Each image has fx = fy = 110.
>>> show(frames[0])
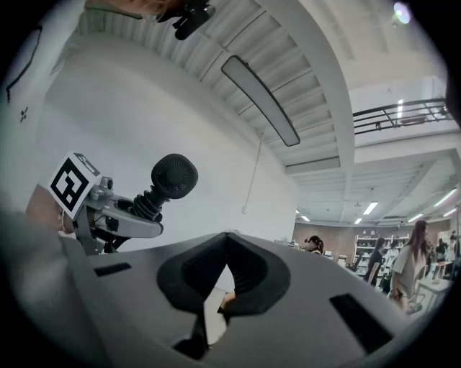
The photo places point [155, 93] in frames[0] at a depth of 77.1 cm.
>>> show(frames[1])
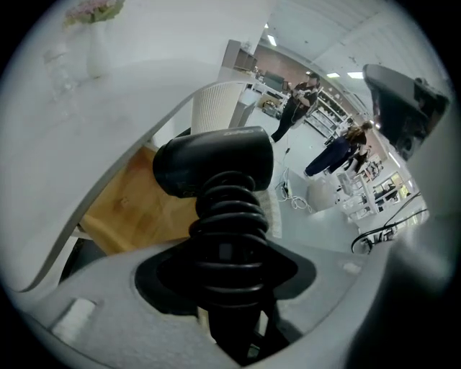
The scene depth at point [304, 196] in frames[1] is 115.9 cm.
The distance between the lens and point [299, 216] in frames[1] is 101.2 cm.
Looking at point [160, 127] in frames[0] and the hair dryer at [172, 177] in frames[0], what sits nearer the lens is the hair dryer at [172, 177] in frames[0].
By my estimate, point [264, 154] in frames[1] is 10.2 cm from the camera.
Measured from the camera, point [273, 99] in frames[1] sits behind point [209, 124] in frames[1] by 207.3 cm.
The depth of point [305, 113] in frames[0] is 109.6 cm.
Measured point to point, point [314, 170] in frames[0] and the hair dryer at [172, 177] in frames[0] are 231.5 cm apart.
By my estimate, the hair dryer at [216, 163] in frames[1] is 10.4 cm from the camera.
